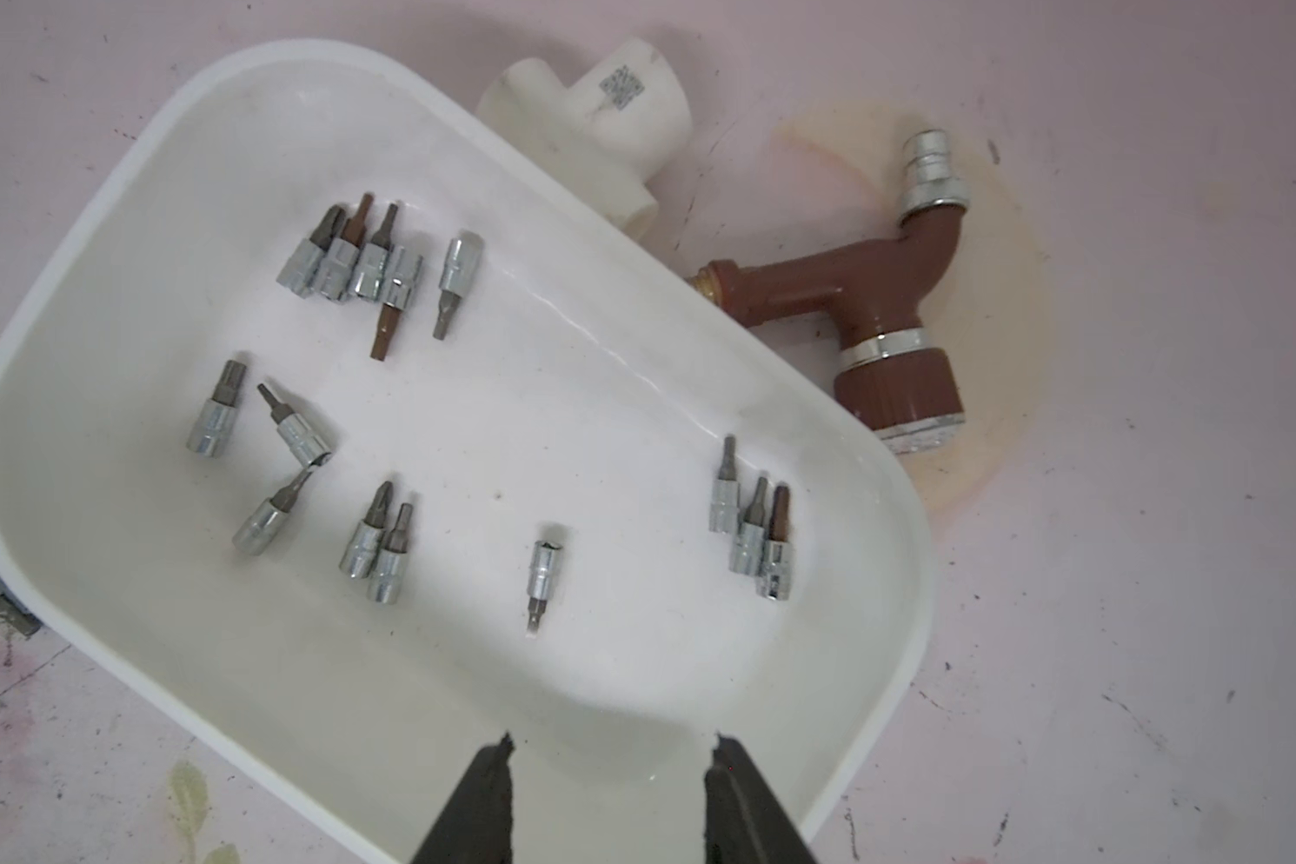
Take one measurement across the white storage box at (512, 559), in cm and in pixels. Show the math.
True span ~ 24.6 cm
Opposite edges: (71, 230), (837, 802)
Apparent span = sqrt((837 - 71)**2 + (802 - 230)**2) = 956 px
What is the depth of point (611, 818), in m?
0.209
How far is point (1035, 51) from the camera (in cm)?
22.8
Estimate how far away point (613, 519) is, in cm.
21.9
